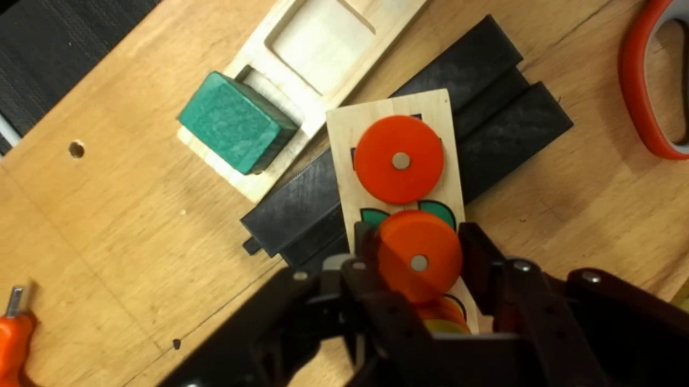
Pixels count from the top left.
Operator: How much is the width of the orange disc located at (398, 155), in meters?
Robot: 0.036 m
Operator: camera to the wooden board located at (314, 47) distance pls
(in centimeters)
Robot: 19.8 cm
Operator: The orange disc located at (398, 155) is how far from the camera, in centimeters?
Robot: 16.0 cm
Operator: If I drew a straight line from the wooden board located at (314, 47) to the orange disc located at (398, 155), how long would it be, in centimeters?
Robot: 7.8 cm
